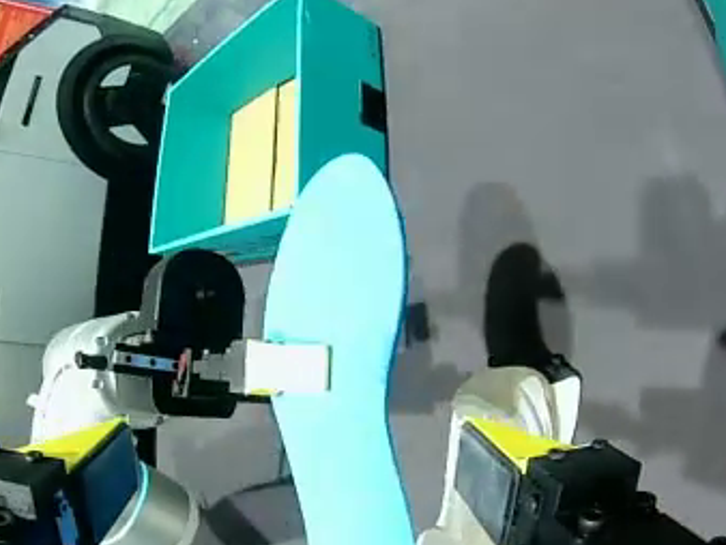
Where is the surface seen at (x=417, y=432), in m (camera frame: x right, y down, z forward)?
(0.062, 0.170, 0.466)

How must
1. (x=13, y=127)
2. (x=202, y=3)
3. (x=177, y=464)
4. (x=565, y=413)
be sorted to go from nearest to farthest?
(x=565, y=413)
(x=177, y=464)
(x=13, y=127)
(x=202, y=3)

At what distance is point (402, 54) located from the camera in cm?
53.1

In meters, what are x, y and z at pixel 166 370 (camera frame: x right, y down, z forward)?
(-0.110, 0.056, 0.236)

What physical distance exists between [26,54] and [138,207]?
1234mm

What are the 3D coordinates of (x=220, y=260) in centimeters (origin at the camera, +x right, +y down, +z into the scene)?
(-9.7, -0.8, 29.9)

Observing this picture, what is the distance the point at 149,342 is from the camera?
246 millimetres

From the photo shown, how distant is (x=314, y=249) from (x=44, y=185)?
253.9 centimetres

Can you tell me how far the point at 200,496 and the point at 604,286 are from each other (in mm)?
769

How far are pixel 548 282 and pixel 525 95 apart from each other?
0.609 feet

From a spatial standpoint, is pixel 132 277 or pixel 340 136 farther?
pixel 132 277

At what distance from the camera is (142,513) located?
0.32 meters

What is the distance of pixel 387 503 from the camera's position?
0.18m

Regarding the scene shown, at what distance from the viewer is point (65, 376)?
0.32 metres

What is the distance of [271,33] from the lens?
55.9cm

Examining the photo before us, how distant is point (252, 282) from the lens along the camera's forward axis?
69.9 centimetres

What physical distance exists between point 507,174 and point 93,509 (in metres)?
0.43

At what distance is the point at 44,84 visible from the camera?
2.02 meters

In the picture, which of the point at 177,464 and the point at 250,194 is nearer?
the point at 250,194

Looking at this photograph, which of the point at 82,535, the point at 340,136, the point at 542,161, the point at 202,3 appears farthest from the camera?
the point at 202,3

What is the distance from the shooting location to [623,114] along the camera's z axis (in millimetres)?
345

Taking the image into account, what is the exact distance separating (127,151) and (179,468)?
226.4 cm

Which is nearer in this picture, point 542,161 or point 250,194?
point 542,161
